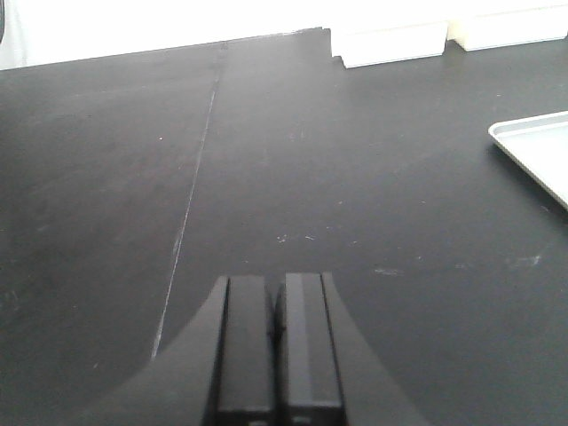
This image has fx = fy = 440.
**The point at (390, 27) is how far from the point at (34, 259) in cm? Round it. Just the number.**
46

**Estimate the distance that separates the point at (386, 197) and the point at (193, 134). Report lengths in cm. Round it. Just the number.**
24

**What's the depth to the point at (34, 259) in cm? Round it. Just the number.**
35

**What's the distance from my viewpoint to the point at (386, 197) in cm? Round it. Just the number.**
36

